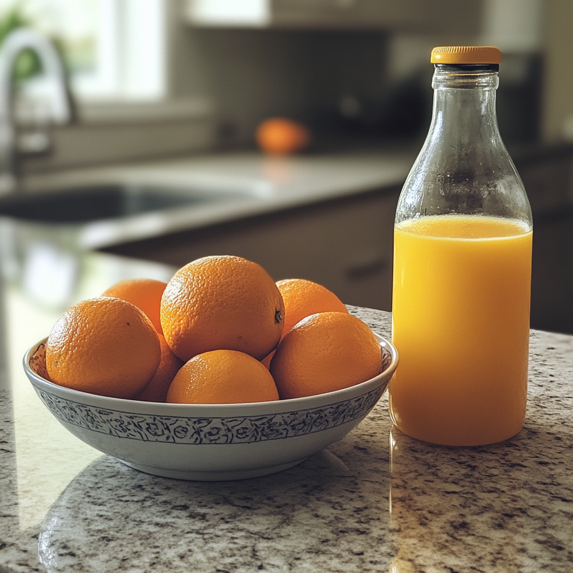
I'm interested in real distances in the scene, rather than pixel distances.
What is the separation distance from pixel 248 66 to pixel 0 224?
1838 mm

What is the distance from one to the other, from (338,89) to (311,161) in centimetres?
105

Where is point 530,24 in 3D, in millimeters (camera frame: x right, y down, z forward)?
(1194, -1279, 3965)

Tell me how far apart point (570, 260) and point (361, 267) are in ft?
5.20

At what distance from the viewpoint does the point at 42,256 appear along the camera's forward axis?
170cm

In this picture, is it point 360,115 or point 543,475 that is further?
point 360,115

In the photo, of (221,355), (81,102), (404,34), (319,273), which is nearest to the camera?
(221,355)

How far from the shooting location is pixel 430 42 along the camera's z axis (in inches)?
154

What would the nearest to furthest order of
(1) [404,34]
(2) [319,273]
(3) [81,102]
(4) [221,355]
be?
(4) [221,355], (2) [319,273], (3) [81,102], (1) [404,34]

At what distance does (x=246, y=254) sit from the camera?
2143 millimetres

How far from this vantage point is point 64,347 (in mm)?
576

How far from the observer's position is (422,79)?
3.95m

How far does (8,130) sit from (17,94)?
37 cm

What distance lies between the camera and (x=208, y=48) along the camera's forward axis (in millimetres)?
3406

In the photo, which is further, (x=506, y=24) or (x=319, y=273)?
(x=506, y=24)

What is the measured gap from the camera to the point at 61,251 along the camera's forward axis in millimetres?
1726

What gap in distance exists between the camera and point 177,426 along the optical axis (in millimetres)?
529

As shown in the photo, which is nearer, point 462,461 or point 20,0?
point 462,461

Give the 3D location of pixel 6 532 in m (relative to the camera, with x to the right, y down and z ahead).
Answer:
(-0.18, 0.16, 0.52)

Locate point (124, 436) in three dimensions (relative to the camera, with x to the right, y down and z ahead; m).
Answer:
(-0.11, 0.10, 0.55)

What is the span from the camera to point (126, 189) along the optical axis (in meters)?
2.73

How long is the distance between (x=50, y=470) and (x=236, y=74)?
3120mm

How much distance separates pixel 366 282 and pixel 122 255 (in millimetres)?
1033
